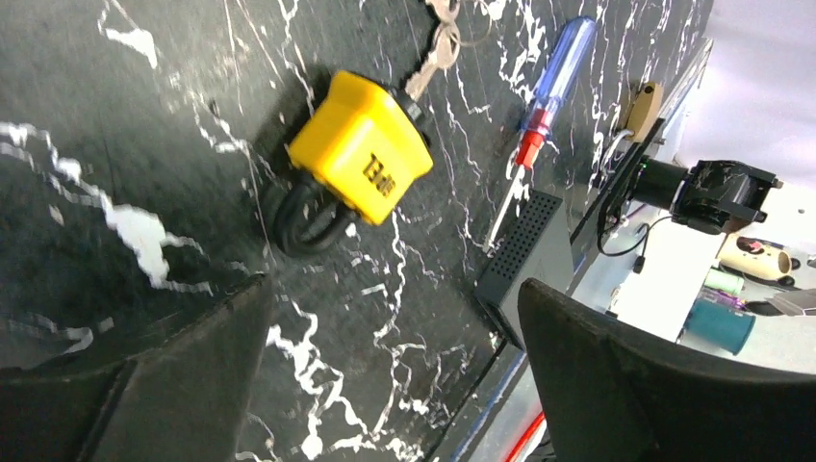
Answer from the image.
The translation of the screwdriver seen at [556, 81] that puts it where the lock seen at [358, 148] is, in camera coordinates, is 113 mm left, 71 mm down and 131 mm back.
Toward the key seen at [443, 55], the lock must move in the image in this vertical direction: up.
